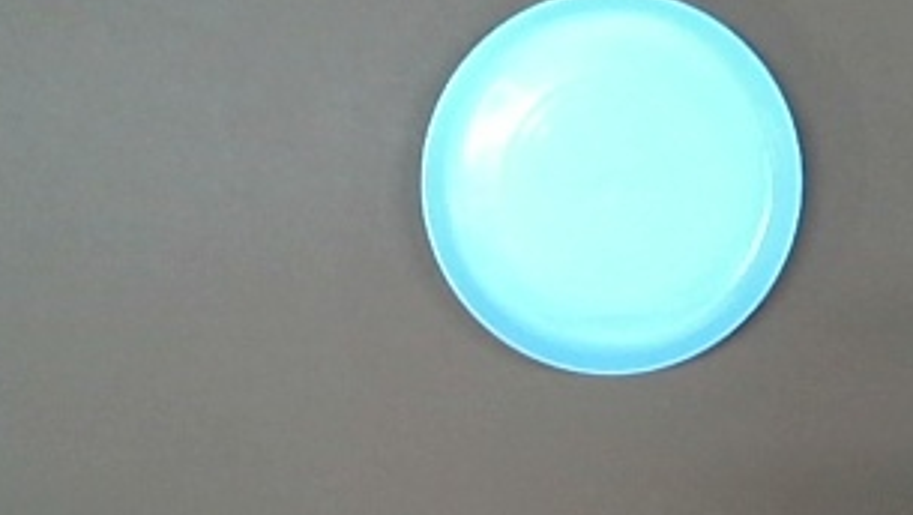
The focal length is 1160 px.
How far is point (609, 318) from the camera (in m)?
0.586
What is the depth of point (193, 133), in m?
0.584
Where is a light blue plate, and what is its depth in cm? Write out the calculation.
Pixel: (612, 160)
Edges: (423, 181), (800, 181)
Span in pixels = 800 - 423 = 377 px
Actual span ≈ 18.4 cm
Depth = focal length · actual span / span in pixels = 1160 · 18.4 / 377 = 56.6 cm
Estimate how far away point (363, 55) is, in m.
0.574
